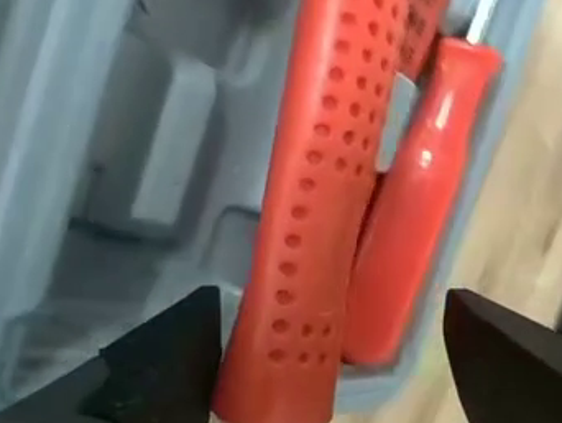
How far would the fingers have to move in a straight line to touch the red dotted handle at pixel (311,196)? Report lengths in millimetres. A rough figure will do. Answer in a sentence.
From the fingertips, the distance to the red dotted handle at pixel (311,196) comes to 31mm.
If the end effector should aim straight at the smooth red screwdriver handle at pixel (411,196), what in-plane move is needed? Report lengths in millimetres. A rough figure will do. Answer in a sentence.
The alignment correction needed for the smooth red screwdriver handle at pixel (411,196) in the end effector's frame is 21mm to the right and 15mm up.
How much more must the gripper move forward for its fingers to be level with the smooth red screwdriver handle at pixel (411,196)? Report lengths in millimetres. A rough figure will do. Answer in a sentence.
Measured along the approach axis, the fingertips are short of the smooth red screwdriver handle at pixel (411,196) by 26mm.
